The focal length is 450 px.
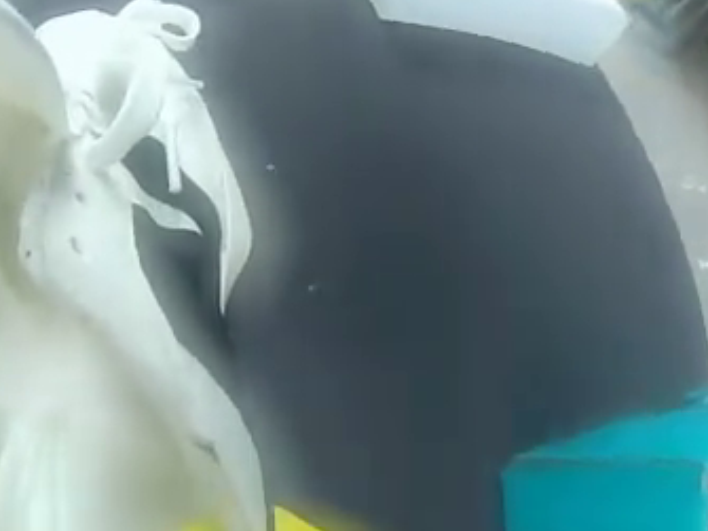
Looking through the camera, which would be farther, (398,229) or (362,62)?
(362,62)

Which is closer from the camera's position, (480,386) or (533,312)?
(480,386)

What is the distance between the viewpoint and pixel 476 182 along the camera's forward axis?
0.336 meters

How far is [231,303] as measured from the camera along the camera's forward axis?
254 mm

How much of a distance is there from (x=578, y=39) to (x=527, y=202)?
26.4 centimetres

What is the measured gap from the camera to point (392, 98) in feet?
1.139

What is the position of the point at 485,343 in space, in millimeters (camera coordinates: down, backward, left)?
(49, -288, -89)

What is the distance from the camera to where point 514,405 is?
278mm

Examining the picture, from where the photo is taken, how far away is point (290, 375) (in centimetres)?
24.7

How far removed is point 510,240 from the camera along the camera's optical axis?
32.5cm

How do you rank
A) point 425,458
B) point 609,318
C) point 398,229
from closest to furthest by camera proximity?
point 425,458, point 398,229, point 609,318

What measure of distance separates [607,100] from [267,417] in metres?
0.515

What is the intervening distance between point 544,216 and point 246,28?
29.1 cm

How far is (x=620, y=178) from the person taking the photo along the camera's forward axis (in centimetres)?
40.1

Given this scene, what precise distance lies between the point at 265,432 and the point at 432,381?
107 millimetres

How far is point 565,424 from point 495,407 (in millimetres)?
65

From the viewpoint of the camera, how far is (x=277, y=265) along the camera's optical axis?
10.61 inches

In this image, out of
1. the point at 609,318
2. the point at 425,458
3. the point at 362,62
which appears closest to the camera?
the point at 425,458

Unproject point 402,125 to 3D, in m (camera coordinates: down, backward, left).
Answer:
(-0.109, -0.338, -0.041)

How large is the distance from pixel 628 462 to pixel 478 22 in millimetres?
409

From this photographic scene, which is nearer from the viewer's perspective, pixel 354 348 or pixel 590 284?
pixel 354 348

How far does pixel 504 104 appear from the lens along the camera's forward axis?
0.384 meters

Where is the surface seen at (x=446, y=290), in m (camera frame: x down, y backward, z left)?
(0.015, -0.294, -0.062)
